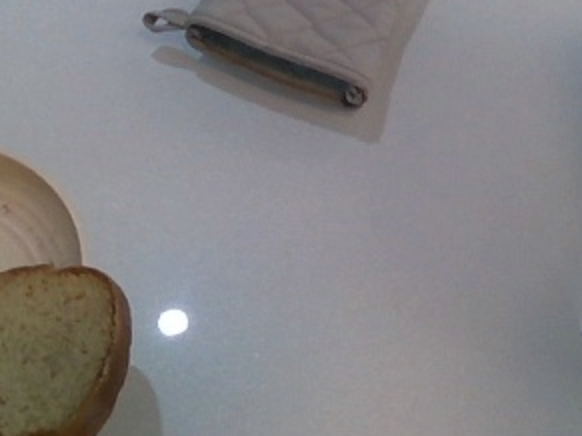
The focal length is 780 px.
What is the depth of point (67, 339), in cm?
38.0
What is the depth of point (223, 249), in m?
0.492
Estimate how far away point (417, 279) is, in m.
0.488
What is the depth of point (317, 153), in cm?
56.8
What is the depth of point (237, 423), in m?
0.428
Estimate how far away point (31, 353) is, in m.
0.380
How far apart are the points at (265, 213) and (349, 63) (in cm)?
12.2
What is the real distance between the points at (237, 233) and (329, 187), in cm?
6.7
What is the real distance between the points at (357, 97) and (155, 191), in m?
0.154
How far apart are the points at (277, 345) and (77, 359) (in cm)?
13.3
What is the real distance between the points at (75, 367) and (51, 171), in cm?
18.2
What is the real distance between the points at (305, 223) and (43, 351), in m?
0.196
